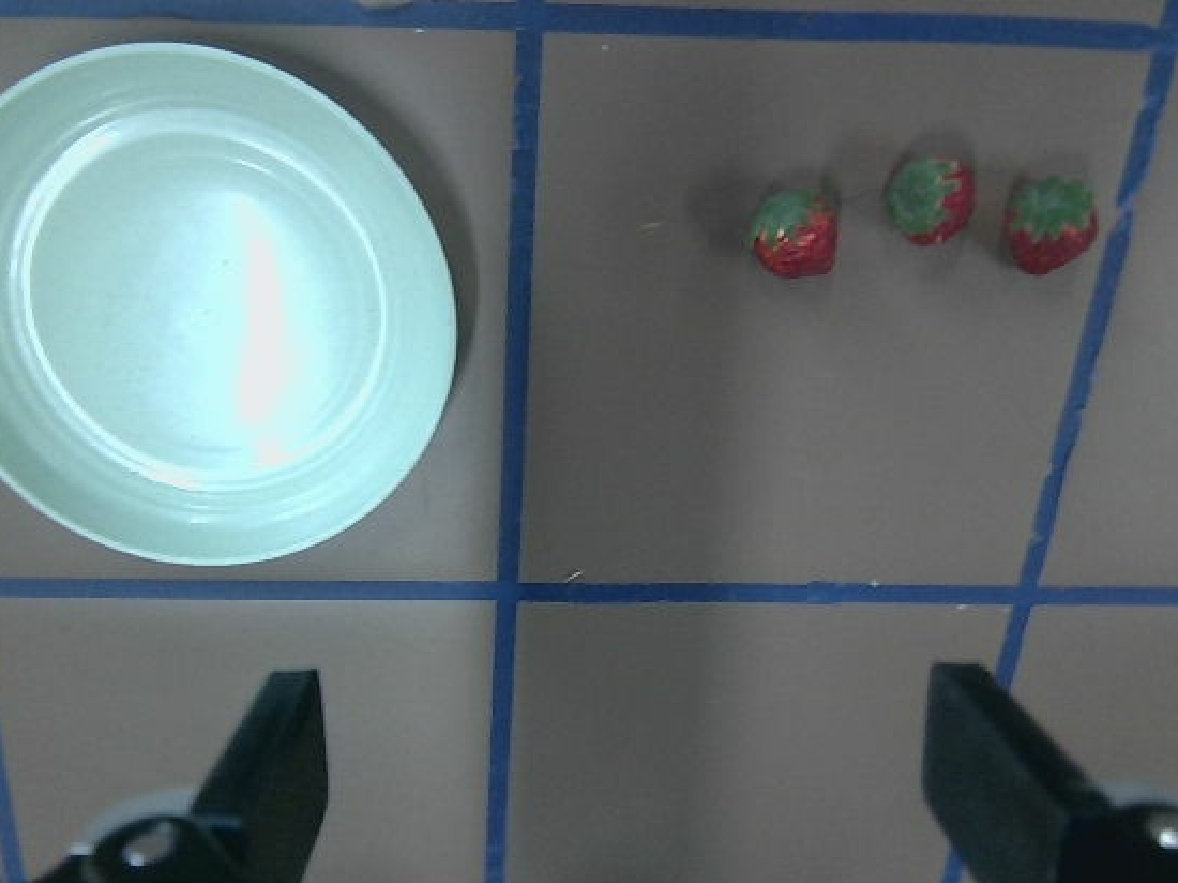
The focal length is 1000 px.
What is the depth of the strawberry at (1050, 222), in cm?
37.2
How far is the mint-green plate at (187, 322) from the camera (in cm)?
38.2
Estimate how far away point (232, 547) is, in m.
0.409
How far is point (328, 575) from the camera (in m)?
0.442
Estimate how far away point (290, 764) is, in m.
0.126
